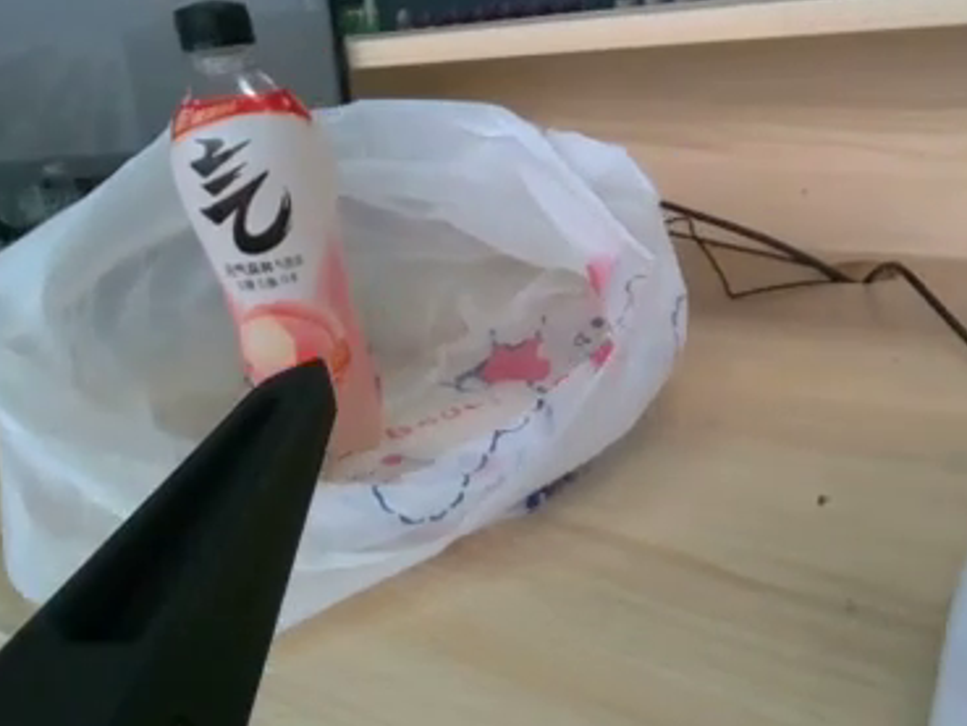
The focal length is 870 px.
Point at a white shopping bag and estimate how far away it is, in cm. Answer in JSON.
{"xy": [514, 273], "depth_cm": 51.5}
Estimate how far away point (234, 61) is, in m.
0.37
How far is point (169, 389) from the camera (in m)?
0.46
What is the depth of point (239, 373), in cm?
49.0
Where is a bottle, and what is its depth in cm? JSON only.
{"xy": [252, 155], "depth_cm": 36.2}
